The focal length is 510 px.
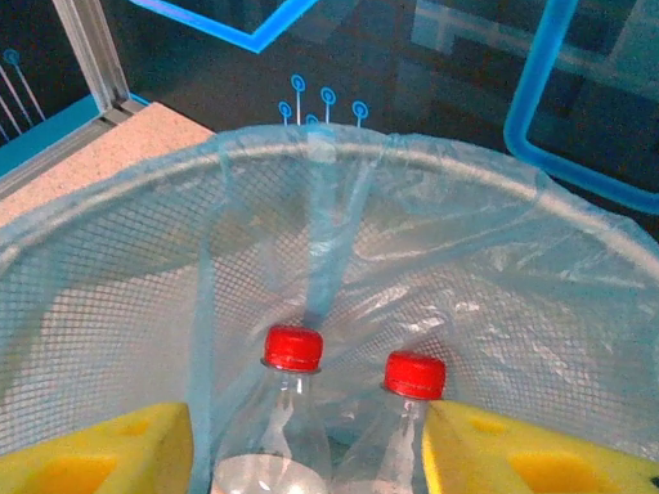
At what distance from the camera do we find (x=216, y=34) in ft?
1.697

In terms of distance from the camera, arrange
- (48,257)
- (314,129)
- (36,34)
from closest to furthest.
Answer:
(48,257) → (314,129) → (36,34)

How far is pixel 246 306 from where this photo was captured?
0.242 meters

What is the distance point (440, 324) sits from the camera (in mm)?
242

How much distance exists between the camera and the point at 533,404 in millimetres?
218

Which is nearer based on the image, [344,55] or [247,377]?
[247,377]

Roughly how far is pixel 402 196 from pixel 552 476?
133mm

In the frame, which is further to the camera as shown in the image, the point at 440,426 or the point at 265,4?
the point at 265,4

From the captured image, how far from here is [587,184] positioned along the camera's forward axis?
0.378 m

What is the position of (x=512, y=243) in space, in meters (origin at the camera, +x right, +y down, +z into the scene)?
(0.066, -0.001, 0.186)

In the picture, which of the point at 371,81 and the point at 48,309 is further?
the point at 371,81

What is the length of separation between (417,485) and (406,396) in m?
0.041

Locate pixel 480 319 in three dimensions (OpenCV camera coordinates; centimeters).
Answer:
(6.5, 3.1, 22.2)

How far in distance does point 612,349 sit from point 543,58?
0.234m

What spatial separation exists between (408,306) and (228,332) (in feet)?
0.290

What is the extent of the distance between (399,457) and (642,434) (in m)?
0.113

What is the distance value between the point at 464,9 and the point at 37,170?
1.746 feet

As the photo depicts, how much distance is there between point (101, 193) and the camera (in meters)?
0.177

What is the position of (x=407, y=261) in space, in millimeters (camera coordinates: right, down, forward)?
(33, 6, 219)

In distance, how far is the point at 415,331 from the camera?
254 mm

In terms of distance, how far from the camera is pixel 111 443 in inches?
2.83

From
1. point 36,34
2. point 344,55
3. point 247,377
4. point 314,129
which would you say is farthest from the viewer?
point 36,34

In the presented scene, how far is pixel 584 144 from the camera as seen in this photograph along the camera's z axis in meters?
0.359
